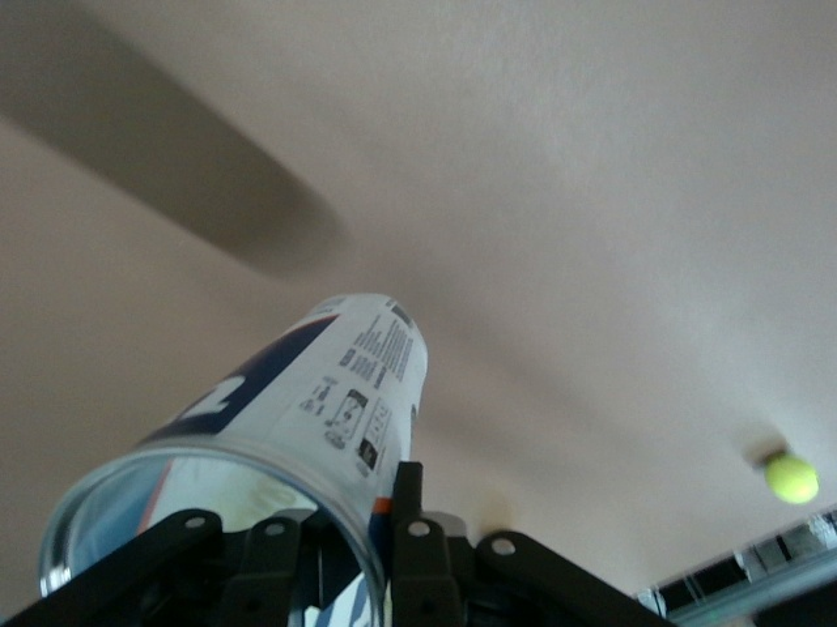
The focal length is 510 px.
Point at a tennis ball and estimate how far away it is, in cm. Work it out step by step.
Position in the image: (791, 477)
Edge pixels: (782, 497), (801, 459)
Span in the image = sqrt((801 - 782)**2 + (497 - 459)**2) = 42 px
Actual span ~ 6.4 cm
Depth = focal length * actual span / span in the image = 510 * 6.4 / 42 = 77.7 cm
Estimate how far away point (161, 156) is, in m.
0.30
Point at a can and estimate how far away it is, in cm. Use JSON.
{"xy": [306, 430], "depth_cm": 12.2}
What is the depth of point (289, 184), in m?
0.33
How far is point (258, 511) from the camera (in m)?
0.17
